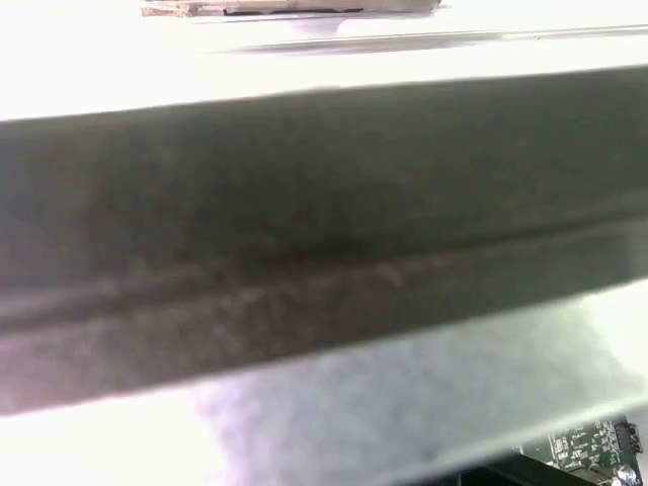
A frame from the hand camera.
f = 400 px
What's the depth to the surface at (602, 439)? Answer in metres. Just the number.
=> 0.188
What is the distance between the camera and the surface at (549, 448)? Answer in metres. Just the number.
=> 0.182
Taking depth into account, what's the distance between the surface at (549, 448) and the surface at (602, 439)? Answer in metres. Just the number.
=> 0.029
